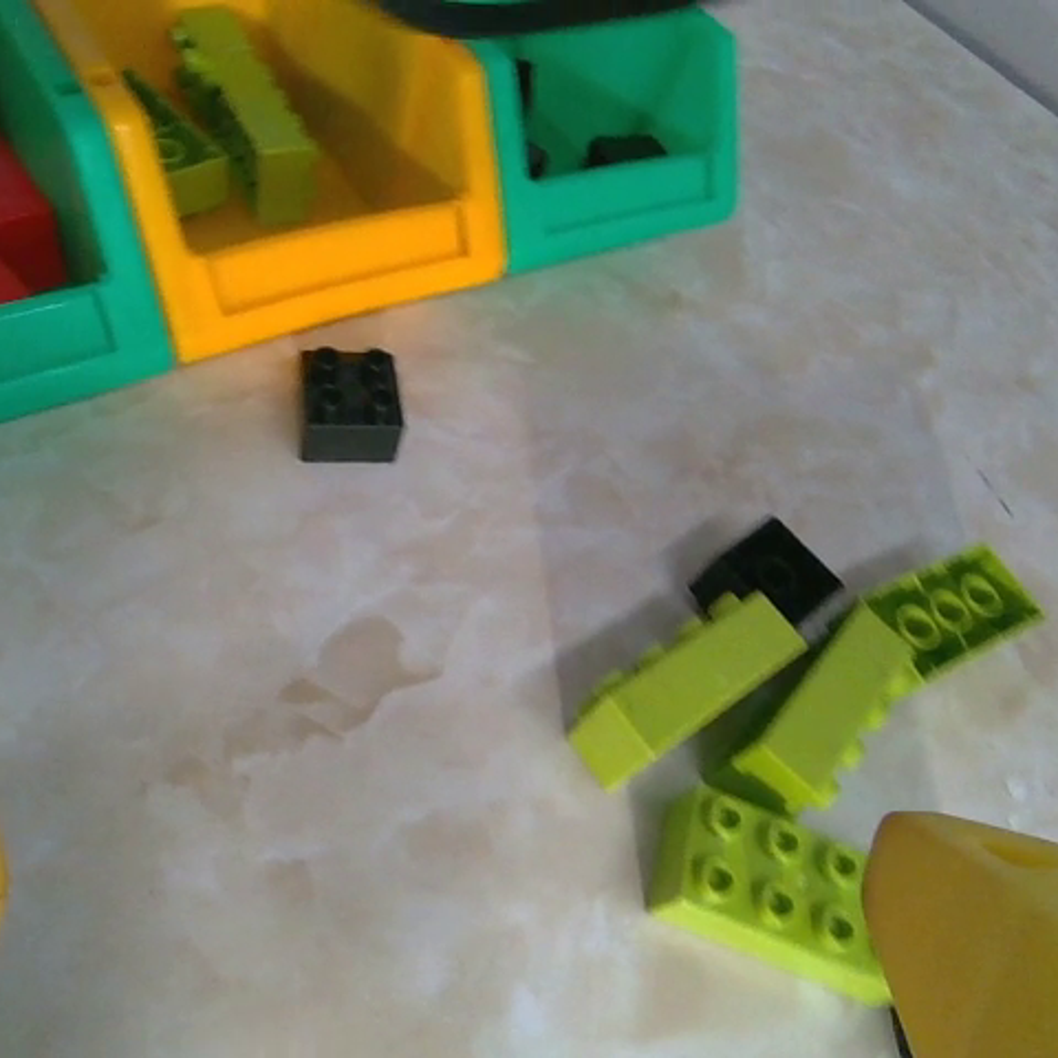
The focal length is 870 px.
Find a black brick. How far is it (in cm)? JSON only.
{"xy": [351, 404], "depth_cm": 27.2}
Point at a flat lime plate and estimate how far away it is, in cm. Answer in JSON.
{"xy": [768, 880], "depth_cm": 21.7}
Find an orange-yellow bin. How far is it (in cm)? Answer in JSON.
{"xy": [331, 261], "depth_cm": 27.2}
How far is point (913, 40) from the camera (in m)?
0.559
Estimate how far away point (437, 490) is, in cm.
28.5
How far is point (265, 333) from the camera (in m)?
0.267
